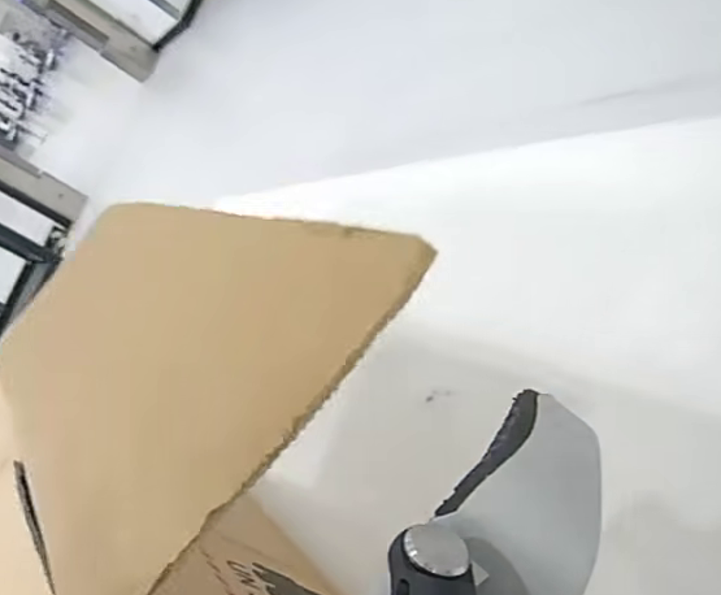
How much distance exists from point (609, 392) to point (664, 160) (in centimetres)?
9.8

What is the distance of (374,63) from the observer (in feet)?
7.099

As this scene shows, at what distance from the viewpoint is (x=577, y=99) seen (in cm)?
141.9

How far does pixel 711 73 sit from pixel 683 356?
1.121 meters

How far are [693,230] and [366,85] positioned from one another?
6.438ft

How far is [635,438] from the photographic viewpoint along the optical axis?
249mm

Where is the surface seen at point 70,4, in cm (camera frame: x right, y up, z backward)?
(-199.7, 207.8, -418.8)

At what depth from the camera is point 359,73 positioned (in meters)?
2.203

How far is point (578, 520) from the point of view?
0.097 meters

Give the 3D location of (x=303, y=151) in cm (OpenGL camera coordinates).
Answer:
(-21.6, 49.1, -223.6)

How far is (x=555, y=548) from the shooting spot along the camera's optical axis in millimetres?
95

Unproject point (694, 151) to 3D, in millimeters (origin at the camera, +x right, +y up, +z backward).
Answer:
(121, 54, -287)

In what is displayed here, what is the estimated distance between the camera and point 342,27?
2483 millimetres

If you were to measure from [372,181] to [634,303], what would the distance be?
0.208 meters

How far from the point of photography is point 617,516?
0.783 feet

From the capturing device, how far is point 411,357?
0.342 metres

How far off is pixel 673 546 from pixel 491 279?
142 mm
